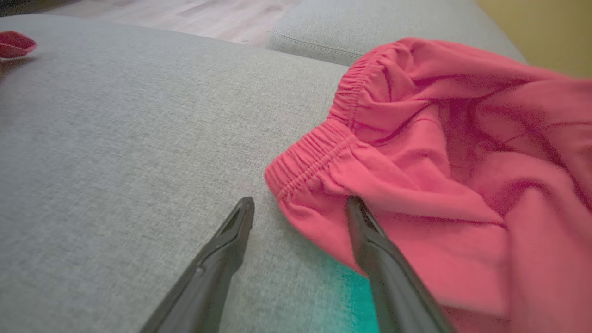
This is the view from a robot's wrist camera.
- distance from camera to the point at (x=99, y=149)? In centimeters, please. A rough figure will do. Spell it out.
- Fourteen centimetres
- distance from camera to the crumpled red elastic-waisted shorts @ (x=440, y=162)? In centimeters, please. A rough figure will do. Spell it out.
- Eleven centimetres
- distance from camera to the point at (x=105, y=211)? In centimeters, please. A rough figure will do. Spell it out.
- Twelve centimetres
- distance from camera to the point at (x=317, y=175)? In centimeters, please. A rough figure will do. Spell it out.
- Ten centimetres
- distance from camera to the point at (x=208, y=162)? In centimeters, please. A rough figure will do. Spell it out.
- Fourteen centimetres
- distance from camera to the point at (x=290, y=127)? In centimeters, please. A rough figure will do. Spell it out.
- Seventeen centimetres
